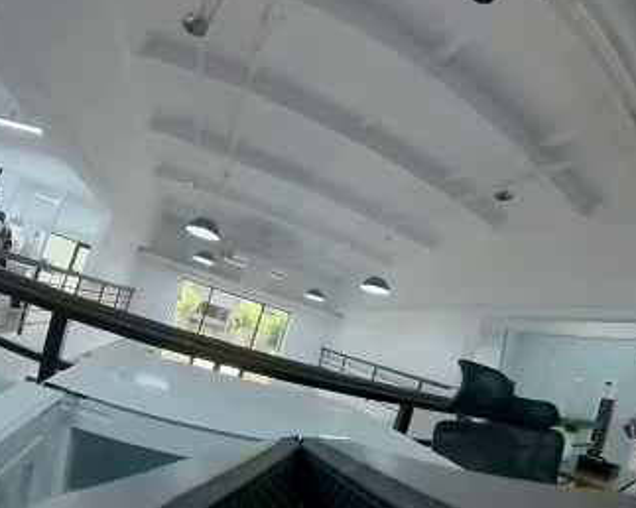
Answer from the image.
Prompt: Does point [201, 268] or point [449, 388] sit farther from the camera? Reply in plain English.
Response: point [201, 268]

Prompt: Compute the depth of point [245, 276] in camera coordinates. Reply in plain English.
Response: Roughly 6.03m from the viewpoint.

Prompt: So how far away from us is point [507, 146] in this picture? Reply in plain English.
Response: Maybe 3.16m.

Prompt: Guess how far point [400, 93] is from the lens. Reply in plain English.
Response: The camera is 3.08m from point [400, 93].

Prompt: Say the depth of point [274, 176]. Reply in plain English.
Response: Roughly 4.79m.

